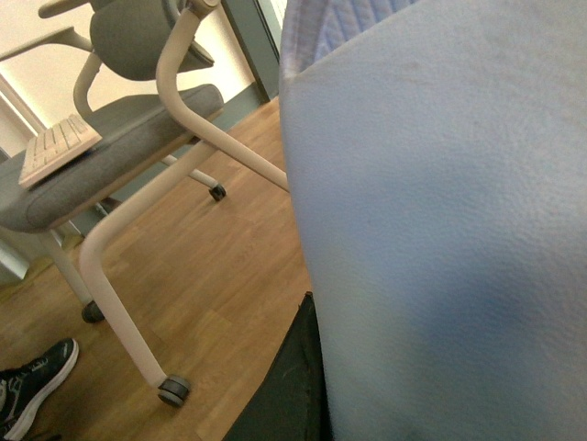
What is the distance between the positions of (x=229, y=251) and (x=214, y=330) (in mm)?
280

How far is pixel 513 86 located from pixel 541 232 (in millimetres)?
47

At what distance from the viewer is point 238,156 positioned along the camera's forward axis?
0.683m

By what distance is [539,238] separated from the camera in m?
0.081

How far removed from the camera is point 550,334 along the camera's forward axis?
0.076 meters

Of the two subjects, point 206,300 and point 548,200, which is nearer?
point 548,200

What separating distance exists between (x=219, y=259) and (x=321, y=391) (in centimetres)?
102.1

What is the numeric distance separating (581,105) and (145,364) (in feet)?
2.375

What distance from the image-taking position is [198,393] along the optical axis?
0.726 metres

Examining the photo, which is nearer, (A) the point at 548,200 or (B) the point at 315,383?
(B) the point at 315,383

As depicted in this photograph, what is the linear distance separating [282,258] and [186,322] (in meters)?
0.285

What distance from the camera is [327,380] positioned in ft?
0.238

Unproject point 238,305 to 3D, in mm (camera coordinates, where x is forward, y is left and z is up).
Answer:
(872, 128, -190)

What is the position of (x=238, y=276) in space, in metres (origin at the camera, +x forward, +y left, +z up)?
(0.964, 0.144, -0.132)

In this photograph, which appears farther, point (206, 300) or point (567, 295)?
point (206, 300)

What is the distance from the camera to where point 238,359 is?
0.753 metres

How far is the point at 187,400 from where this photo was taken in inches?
28.42

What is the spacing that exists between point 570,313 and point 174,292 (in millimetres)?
1030

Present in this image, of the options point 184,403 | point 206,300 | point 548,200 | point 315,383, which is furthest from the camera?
point 206,300

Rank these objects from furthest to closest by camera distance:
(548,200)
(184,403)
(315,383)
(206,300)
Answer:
(206,300), (184,403), (548,200), (315,383)

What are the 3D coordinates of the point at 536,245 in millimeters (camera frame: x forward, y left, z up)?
(81, -54, -4)

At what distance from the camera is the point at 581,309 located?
0.075 meters

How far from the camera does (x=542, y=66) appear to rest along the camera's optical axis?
0.100 meters
